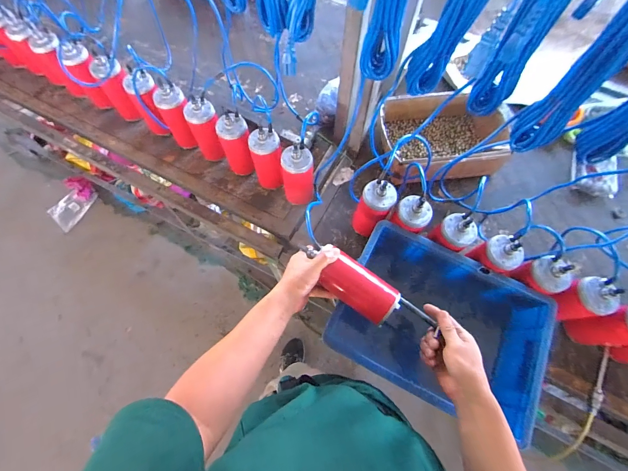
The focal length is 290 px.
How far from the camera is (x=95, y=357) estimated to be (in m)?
1.425

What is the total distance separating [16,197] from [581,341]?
249.7 cm

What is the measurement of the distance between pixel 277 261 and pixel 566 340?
73.0cm

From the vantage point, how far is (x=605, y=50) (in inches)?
14.56

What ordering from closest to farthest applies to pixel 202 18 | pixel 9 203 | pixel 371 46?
pixel 371 46
pixel 202 18
pixel 9 203

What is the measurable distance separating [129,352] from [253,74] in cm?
136.9

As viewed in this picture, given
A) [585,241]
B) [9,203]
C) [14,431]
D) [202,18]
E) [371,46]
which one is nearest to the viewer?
[371,46]

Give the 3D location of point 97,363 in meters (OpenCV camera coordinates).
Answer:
(-1.052, 0.625, 1.421)

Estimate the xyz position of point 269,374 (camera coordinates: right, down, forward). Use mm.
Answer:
(-202, 634, 1328)

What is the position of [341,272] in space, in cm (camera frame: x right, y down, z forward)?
(5.1, 7.0, 55.4)

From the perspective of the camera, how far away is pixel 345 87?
71.8 centimetres

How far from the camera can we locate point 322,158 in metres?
0.903

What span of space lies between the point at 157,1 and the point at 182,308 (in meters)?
1.313

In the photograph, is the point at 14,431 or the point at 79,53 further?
the point at 14,431

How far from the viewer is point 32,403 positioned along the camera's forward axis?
149.9 cm

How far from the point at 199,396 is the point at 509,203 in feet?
2.986

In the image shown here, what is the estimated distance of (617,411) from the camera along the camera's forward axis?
65.2 cm

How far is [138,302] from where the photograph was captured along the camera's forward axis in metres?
1.481

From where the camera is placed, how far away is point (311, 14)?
0.570 meters

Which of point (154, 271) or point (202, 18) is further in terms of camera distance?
point (154, 271)

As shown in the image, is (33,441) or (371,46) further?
(33,441)

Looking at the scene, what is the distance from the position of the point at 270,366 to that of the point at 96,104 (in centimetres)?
120.3

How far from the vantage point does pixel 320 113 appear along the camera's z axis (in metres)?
0.904
